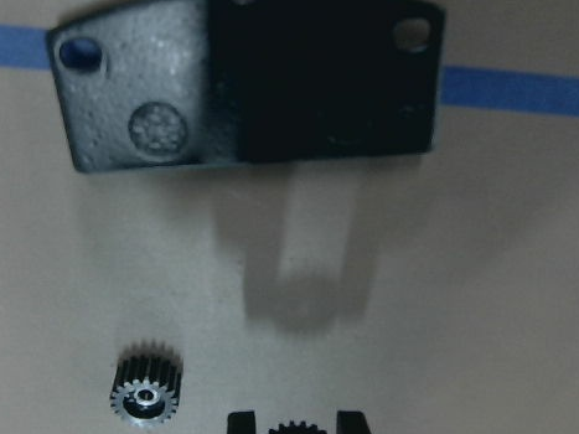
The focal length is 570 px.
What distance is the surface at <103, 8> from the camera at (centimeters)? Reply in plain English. The surface at <103, 8> lies at roughly 13.2cm from the camera.
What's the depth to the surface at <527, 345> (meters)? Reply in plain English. In camera coordinates, the surface at <527, 345> has a depth of 0.191m.
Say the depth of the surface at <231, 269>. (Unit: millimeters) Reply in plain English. The estimated depth of the surface at <231, 269> from the camera is 168mm.
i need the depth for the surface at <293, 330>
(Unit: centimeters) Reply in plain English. The surface at <293, 330> is at a depth of 18.0cm.
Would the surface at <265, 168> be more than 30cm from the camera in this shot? no
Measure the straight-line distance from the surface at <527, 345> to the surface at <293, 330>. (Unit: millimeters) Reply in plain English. Between the surface at <527, 345> and the surface at <293, 330>, the distance is 77mm.
